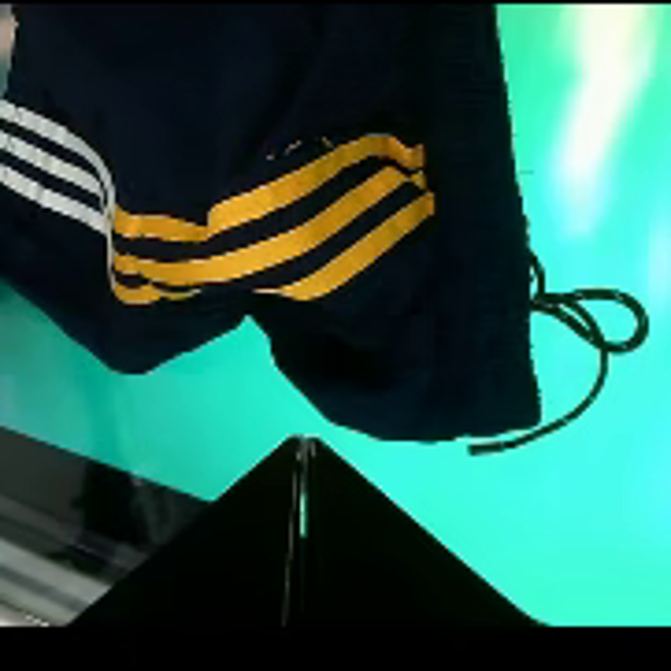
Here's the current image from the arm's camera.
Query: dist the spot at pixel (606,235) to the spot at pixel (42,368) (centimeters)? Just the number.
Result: 35.0
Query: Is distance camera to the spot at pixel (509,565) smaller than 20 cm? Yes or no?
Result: no
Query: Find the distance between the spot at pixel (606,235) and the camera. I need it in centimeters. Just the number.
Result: 40.8
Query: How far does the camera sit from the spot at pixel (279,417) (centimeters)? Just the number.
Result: 46.8
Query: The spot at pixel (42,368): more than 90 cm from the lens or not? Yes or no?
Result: no
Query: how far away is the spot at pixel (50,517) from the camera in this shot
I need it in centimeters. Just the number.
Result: 52.7
